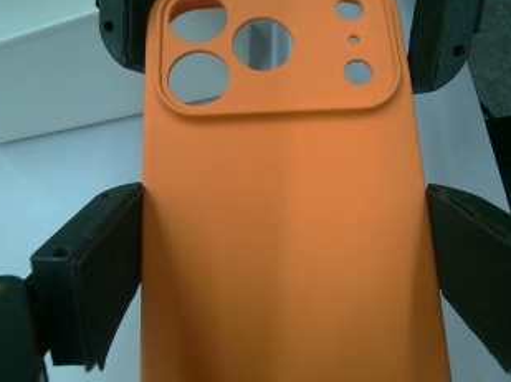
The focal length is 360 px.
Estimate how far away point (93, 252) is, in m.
0.061
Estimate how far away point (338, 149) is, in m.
0.084
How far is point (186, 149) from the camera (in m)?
0.085
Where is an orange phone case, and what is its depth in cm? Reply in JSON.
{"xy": [291, 295], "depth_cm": 7.8}
